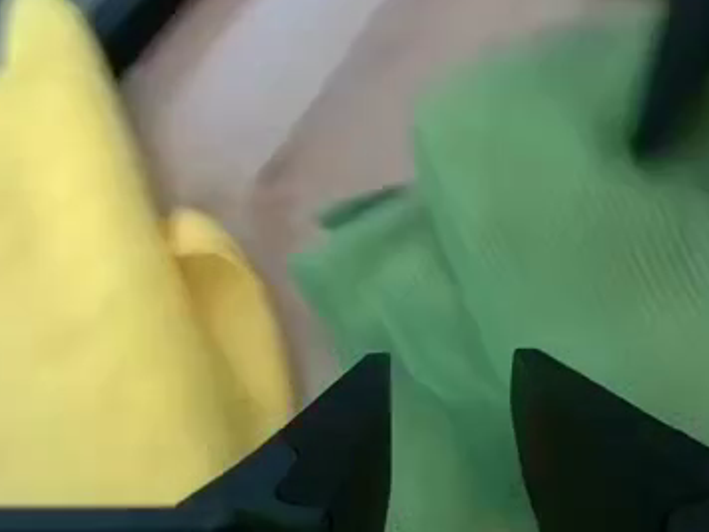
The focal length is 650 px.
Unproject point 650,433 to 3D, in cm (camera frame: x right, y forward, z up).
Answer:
(3.4, 7.2, -1.9)

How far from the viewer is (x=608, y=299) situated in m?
0.124

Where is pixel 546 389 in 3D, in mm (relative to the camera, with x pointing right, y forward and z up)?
(26, 87, -17)

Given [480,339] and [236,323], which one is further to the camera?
[236,323]

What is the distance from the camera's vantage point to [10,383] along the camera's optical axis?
0.184 m

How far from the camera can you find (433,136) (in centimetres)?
14.5

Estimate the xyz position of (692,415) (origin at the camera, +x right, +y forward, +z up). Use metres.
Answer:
(0.063, 0.117, -0.028)

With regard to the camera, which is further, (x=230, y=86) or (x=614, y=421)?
(x=230, y=86)

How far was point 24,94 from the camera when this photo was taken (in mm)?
237

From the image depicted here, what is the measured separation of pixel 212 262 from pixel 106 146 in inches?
2.56

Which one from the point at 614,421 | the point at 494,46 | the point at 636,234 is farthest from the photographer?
the point at 494,46

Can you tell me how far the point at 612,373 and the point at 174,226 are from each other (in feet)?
0.438

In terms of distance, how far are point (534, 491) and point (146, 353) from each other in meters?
0.113

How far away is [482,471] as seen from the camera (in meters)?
0.125

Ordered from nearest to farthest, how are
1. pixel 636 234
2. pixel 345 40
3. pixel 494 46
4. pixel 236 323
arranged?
1. pixel 636 234
2. pixel 236 323
3. pixel 494 46
4. pixel 345 40

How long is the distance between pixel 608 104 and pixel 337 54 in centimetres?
13.0

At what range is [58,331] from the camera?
0.185 meters

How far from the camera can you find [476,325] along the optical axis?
131 millimetres

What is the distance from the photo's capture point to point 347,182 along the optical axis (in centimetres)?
21.0

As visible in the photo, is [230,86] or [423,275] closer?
[423,275]

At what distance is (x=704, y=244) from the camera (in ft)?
0.400

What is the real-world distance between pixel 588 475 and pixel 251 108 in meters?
0.198

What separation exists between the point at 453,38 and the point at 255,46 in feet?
0.266
